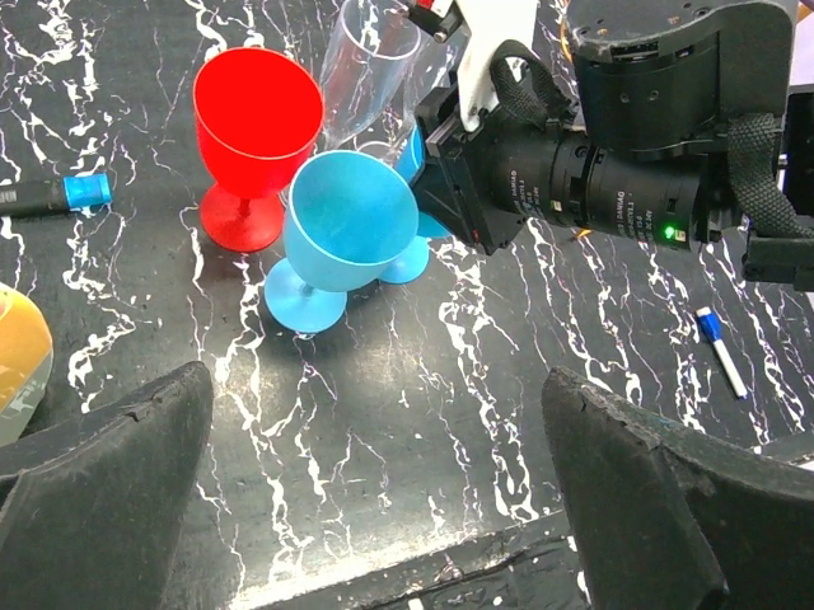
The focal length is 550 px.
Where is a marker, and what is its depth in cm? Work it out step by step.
Position in the image: (706, 318)
Edges: (702, 308), (746, 397)
Apparent size = √((746 - 702)² + (397 - 308)²) = 99 px
Real size ≈ 11.2 cm
Depth = focal length × real size / apparent size = 550 × 11.2 / 99 = 62.2 cm
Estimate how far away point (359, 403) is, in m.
0.48
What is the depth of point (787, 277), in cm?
21.5
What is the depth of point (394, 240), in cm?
37.9
